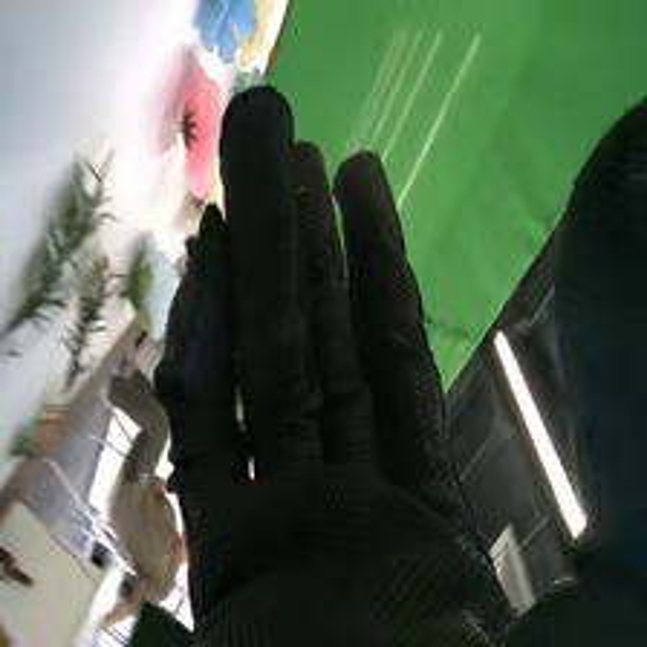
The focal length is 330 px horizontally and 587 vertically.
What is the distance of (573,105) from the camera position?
118.3cm

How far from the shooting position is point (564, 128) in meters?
1.201

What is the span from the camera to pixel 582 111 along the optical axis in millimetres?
1185

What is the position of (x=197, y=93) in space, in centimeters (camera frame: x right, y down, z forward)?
(-8.9, -8.8, 22.4)

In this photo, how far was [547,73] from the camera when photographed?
1162 millimetres

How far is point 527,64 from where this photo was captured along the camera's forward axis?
115.5cm

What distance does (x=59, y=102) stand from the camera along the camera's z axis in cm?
12.8

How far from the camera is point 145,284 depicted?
247mm

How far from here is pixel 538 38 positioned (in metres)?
1.136

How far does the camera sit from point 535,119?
1193 mm
